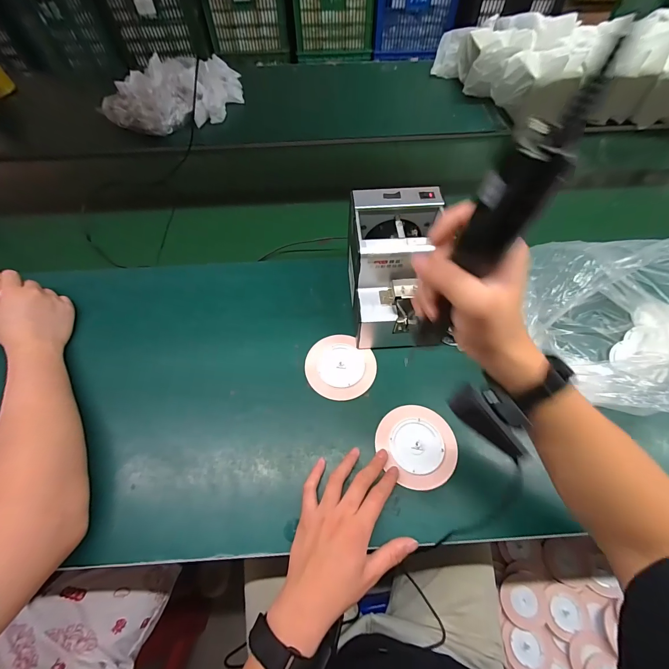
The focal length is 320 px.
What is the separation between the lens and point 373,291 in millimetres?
437

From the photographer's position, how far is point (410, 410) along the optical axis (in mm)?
425

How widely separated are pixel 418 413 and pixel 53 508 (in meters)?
0.424

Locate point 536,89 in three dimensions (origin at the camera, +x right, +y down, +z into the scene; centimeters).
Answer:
(45.3, -55.0, 71.6)

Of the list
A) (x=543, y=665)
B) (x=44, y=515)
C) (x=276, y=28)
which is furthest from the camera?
(x=276, y=28)

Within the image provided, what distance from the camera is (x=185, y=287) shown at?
54.8 centimetres

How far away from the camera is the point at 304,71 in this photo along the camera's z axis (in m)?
0.996

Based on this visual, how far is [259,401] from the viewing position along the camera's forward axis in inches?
17.95

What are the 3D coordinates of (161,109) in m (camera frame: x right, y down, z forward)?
(-0.425, -0.552, 0.782)

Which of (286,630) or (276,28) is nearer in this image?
(286,630)

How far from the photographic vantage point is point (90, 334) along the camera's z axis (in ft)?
1.588

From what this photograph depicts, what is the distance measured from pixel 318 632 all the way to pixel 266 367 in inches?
12.06

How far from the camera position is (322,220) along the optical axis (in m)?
0.869

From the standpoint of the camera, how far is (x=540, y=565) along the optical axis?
0.775 m

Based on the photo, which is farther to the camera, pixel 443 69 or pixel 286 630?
pixel 443 69

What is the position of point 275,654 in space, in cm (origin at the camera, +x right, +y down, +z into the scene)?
(-5.3, 28.4, 28.2)

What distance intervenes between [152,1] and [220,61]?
3.624 ft

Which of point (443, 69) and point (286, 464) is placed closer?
point (286, 464)

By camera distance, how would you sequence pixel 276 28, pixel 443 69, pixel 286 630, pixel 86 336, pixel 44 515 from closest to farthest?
pixel 286 630 → pixel 44 515 → pixel 86 336 → pixel 443 69 → pixel 276 28

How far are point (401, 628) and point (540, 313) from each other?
1.534 ft

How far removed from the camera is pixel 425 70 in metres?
0.936

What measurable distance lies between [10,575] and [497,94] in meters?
1.202

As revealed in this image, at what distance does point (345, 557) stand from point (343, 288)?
37.4 cm
